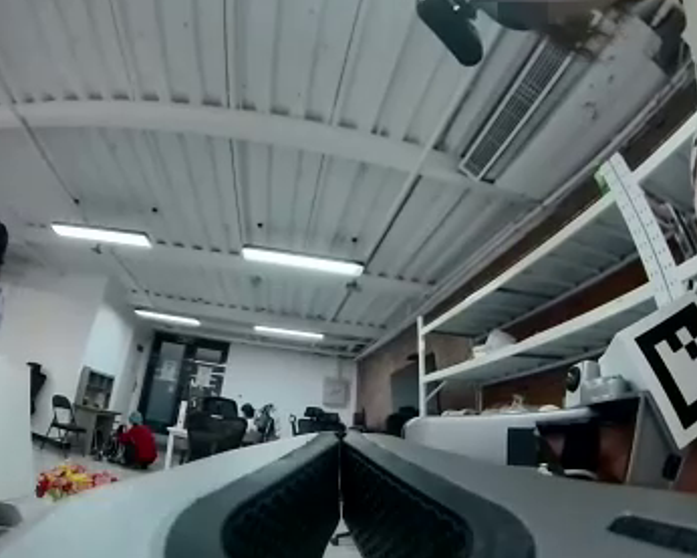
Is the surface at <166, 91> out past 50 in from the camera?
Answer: Yes
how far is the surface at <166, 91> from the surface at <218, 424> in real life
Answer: It comes to 2660 mm.
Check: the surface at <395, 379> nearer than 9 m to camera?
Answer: Yes
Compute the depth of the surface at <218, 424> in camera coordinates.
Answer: It's roughly 2305 mm from the lens.
